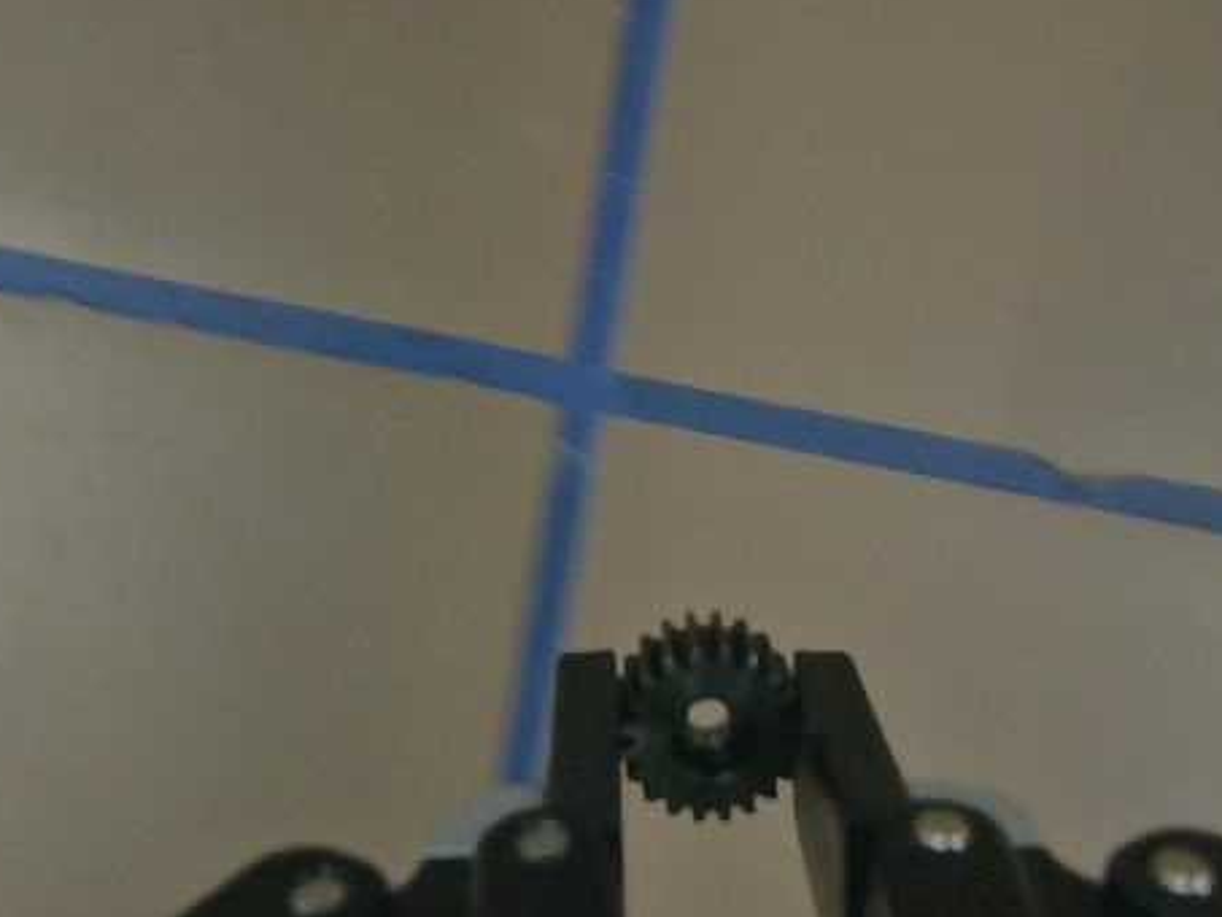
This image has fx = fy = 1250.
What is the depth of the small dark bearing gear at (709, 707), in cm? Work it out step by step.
True span: about 2.3 cm
Endpoints: (709, 618), (709, 810)
Span in the image = 810 - 618 = 192 px
Depth = focal length * true span / span in the image = 1250 * 2.3 / 192 = 15.0 cm
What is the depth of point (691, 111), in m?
0.271
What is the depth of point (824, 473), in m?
0.282
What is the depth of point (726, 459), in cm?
28.1
